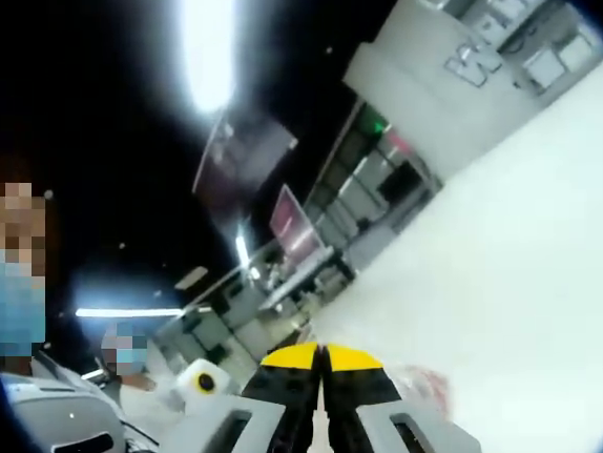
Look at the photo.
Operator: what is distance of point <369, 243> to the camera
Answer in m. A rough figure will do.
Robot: 2.42
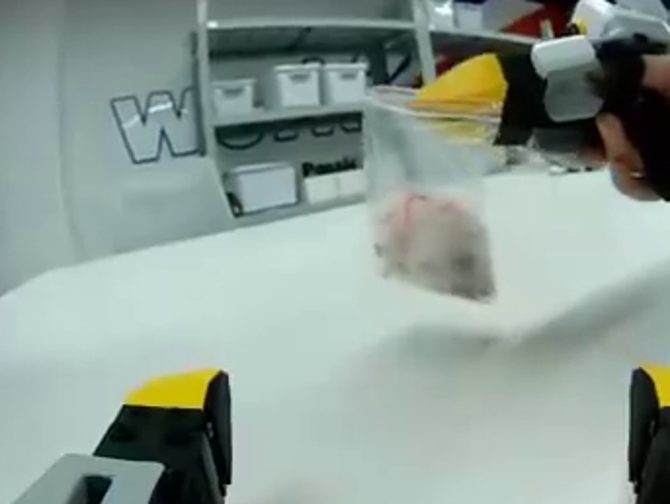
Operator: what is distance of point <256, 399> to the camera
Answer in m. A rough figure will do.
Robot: 0.21
